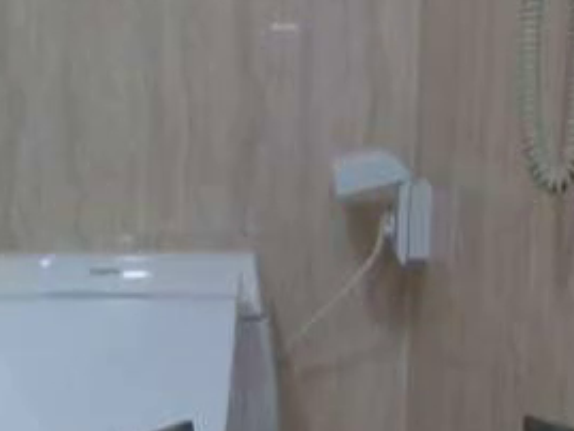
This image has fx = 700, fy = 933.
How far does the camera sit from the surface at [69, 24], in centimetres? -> The camera is 115.9 cm from the surface at [69, 24].
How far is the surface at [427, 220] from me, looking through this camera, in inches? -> It's roughly 41.1 in from the lens.
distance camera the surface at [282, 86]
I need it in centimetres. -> Roughly 117.8 cm.
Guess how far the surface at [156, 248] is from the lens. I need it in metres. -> Around 1.195 m.
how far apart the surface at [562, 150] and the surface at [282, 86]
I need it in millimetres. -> They're about 710 mm apart.
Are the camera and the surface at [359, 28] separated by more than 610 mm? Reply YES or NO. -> YES
